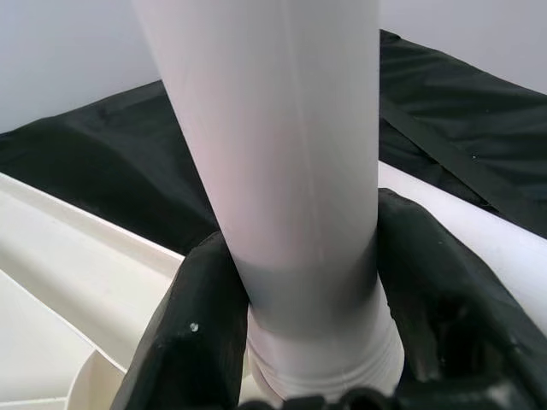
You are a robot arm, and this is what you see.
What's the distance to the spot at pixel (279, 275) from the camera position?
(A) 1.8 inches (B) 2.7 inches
B
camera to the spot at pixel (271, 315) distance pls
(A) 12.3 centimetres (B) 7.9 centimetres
B
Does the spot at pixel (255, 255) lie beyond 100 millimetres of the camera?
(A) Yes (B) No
B
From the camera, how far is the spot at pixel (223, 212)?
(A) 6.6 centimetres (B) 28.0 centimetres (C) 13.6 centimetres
A
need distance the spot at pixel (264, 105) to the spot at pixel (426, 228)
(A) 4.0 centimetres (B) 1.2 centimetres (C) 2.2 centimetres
A
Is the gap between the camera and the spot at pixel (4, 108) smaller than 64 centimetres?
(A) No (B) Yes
B
